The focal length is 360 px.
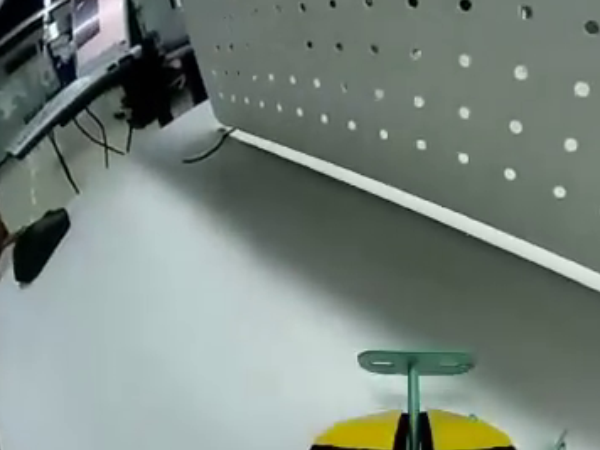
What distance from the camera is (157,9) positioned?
13.164ft

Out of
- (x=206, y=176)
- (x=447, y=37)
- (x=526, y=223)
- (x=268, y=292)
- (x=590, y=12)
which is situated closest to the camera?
(x=590, y=12)

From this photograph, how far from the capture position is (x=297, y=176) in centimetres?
28.2

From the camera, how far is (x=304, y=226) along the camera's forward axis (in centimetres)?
23.6

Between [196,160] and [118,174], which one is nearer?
[196,160]

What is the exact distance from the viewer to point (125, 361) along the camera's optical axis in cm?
19.9

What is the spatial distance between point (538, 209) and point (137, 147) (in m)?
0.490

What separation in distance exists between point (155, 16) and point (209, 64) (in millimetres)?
4950

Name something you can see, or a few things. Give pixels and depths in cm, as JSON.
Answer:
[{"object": "table", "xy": [186, 351], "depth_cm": 19.1}]

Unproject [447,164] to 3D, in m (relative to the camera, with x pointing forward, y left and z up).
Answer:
(0.174, -0.076, 0.033)

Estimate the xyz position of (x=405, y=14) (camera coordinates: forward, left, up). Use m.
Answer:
(0.138, -0.041, 0.097)

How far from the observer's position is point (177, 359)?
0.620ft

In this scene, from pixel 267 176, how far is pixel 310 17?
14.0 cm

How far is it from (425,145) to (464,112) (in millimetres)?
35

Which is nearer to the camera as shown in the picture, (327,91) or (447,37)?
(447,37)

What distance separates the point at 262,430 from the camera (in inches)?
5.72

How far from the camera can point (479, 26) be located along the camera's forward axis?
0.114 m

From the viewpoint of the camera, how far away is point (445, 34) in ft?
0.423
